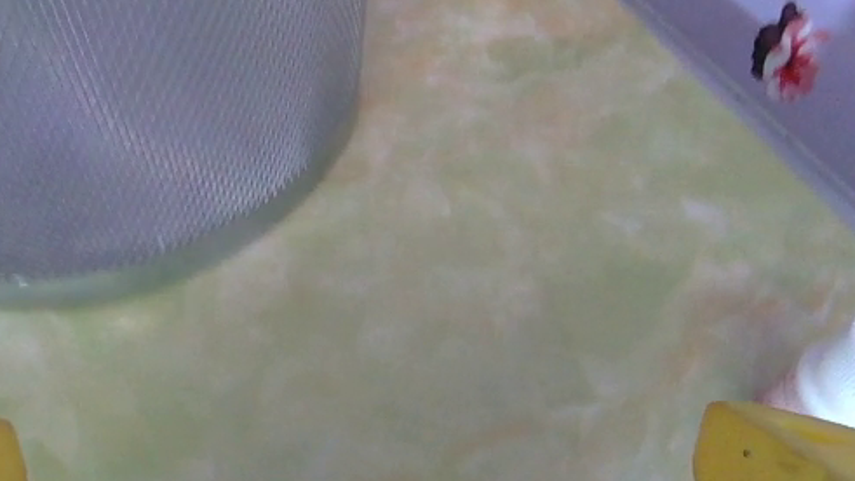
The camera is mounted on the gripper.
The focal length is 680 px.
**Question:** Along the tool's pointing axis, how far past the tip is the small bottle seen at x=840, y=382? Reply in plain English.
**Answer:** The forward offset of the small bottle seen at x=840, y=382 from the gripper's fingertips along the approach axis is 5.3 centimetres.

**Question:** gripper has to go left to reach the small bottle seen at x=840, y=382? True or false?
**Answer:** false

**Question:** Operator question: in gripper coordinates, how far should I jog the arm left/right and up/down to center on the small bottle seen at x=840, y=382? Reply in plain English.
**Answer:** Aligning the claw with the small bottle seen at x=840, y=382 in gripper coordinates takes 11.4 centimetres to the right and 3.7 centimetres down.

